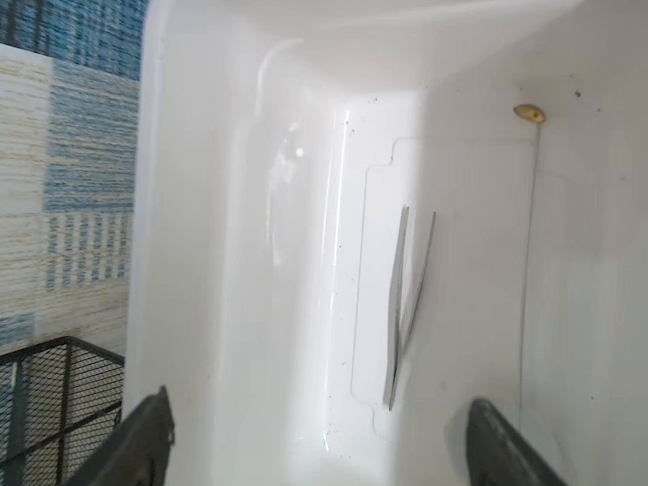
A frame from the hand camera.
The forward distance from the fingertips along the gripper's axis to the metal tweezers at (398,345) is 6.2 inches.
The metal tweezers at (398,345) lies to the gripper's right.
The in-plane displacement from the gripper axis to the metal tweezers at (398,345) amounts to 2.5 inches right and 5.7 inches down.
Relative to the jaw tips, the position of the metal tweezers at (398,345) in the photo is higher.
